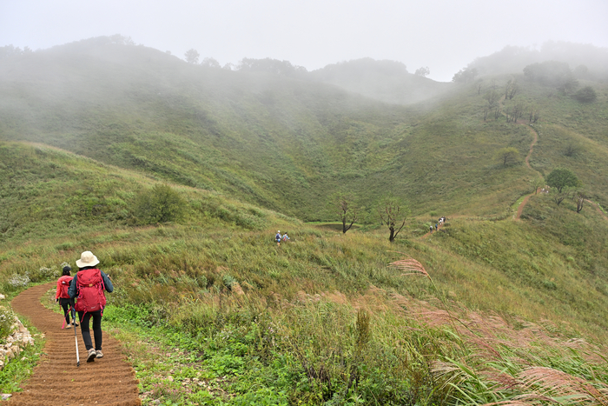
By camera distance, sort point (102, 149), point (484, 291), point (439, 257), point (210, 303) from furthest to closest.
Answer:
point (102, 149)
point (439, 257)
point (484, 291)
point (210, 303)

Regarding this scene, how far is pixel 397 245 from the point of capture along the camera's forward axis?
17359mm

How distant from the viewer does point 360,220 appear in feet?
135

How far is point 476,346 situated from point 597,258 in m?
30.9

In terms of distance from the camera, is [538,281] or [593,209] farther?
[593,209]

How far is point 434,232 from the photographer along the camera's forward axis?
24484 mm

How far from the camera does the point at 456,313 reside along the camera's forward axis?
4172 mm

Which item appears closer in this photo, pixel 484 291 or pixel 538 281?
pixel 484 291

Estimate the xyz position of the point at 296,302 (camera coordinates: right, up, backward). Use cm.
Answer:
(-17, -231, -606)

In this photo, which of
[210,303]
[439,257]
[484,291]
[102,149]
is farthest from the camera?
[102,149]

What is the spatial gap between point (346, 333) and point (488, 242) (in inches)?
930

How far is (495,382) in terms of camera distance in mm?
2080

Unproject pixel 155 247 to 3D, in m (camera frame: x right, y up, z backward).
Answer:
(-7.20, -2.14, -12.66)

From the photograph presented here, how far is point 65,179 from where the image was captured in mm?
23625

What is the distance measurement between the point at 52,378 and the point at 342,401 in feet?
14.0

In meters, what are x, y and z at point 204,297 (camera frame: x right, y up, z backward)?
(-2.51, -2.39, -6.60)

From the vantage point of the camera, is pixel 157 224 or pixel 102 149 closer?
pixel 157 224

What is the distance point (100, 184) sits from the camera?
2341 cm

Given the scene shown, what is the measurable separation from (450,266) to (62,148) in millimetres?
49120

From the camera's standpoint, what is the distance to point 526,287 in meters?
16.8

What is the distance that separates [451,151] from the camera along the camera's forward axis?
5153 centimetres

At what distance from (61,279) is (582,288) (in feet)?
90.6

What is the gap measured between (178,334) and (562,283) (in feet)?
80.0
